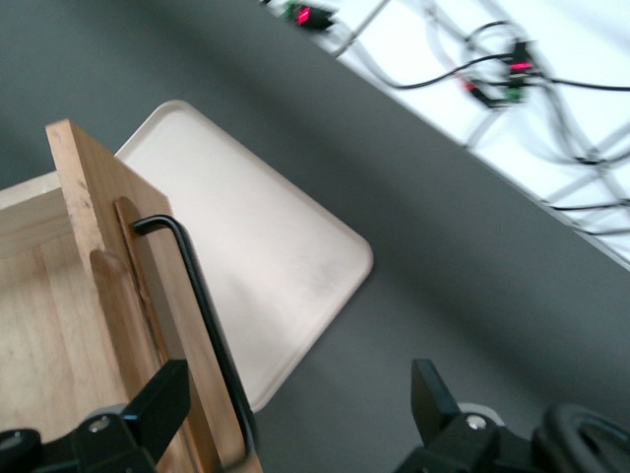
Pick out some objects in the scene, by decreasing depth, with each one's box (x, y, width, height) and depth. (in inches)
black cable: [359, 48, 151, 42]; 22.4 in
beige plastic tray: [117, 101, 255, 310]; 20.3 in
wooden drawer: [0, 121, 245, 351]; 10.7 in

